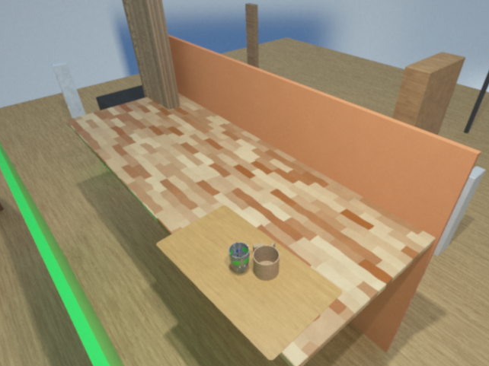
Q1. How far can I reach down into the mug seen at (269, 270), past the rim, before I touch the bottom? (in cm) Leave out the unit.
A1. 7.3

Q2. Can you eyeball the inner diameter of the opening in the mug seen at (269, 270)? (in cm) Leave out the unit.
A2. 7.8

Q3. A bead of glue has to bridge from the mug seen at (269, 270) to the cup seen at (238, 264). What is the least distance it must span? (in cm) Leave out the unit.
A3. 1.1

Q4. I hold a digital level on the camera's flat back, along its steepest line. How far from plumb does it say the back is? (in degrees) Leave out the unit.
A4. 36

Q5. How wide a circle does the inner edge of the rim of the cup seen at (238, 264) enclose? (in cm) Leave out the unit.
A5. 6.1

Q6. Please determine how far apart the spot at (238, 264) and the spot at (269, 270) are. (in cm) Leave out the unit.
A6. 9.6

